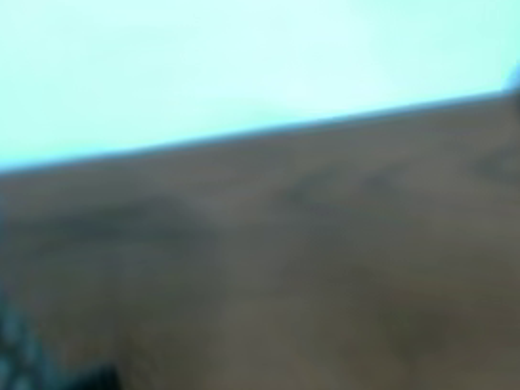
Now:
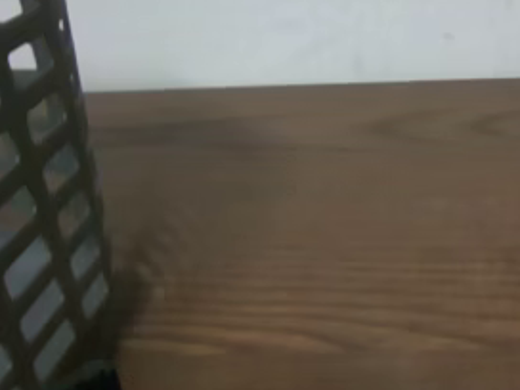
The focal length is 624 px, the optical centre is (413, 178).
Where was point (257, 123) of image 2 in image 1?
[182, 200]
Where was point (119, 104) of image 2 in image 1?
[49, 184]
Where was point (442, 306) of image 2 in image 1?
out of view
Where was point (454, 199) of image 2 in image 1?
[359, 283]
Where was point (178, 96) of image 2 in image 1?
[102, 167]
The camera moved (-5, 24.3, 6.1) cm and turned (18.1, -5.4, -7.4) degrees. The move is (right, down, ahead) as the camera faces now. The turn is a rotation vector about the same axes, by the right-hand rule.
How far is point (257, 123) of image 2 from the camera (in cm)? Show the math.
In image 1: (182, 200)
Lens distortion: small
Corrected for the turn = (182, 200) rotated by (-18.1, 5.4, 7.4) degrees = (222, 374)
Shift in y = 374 - 123 = 251 px
Pixels from centre = 374 - 178 = 196 px
Depth = (focal length * move down - pixels from centre * move ahead) / shift = (624 * 24.3 - 196 * 6.1) / 251 = (15163.2 - 1195.6) / 251 = 13967.6 / 251 = 55.6 cm
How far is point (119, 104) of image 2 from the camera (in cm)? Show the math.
In image 1: (49, 184)
Lens distortion: small
Corrected for the turn = (49, 184) rotated by (-18.1, 5.4, 7.4) degrees = (101, 338)
Shift in y = 338 - 104 = 234 px
Pixels from centre = 338 - 178 = 160 px
Depth = (focal length * move down - pixels from centre * move ahead) / shift = (624 * 24.3 - 160 * 6.1) / 234 = (15163.2 - 976) / 234 = 14187.2 / 234 = 60.6 cm
